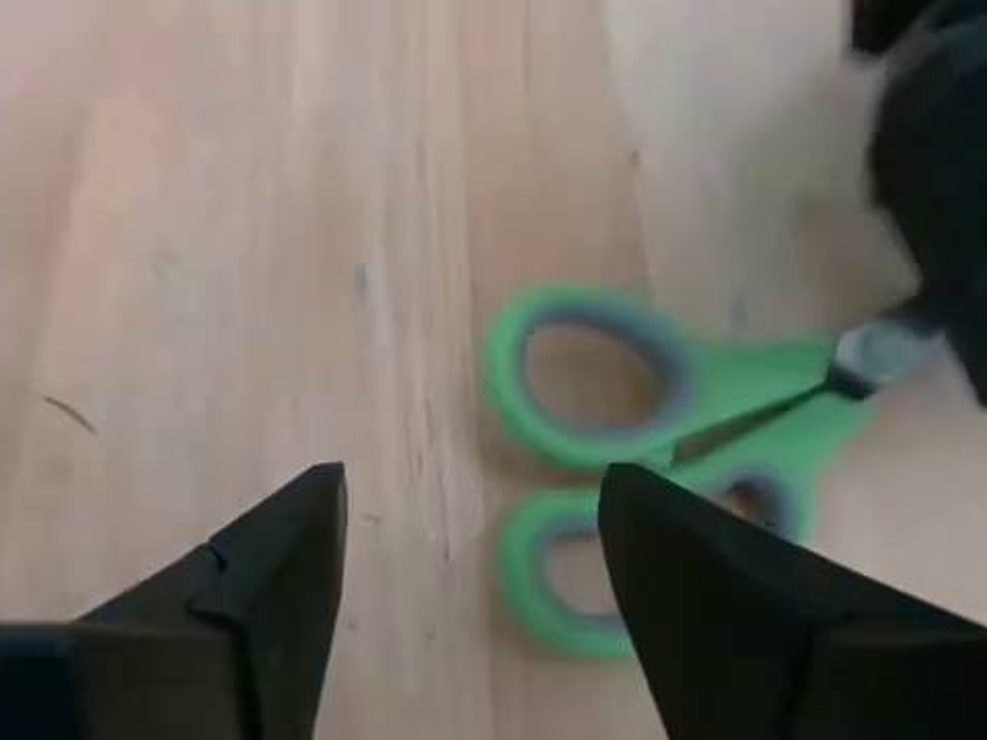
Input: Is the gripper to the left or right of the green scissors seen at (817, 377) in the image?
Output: Left
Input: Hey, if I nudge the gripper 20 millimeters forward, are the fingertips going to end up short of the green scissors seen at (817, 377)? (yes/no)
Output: Yes
